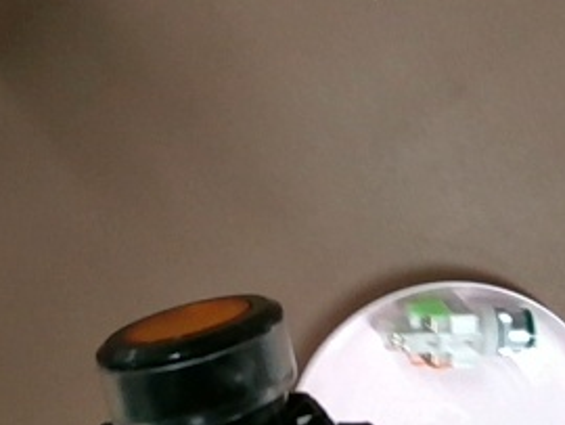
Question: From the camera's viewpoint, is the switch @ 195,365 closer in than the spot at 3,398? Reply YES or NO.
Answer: YES.

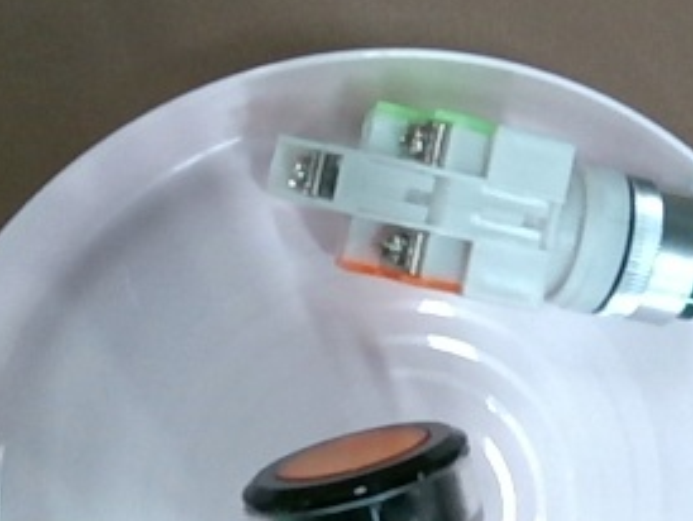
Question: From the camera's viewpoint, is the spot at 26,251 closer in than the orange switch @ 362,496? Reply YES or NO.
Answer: NO.

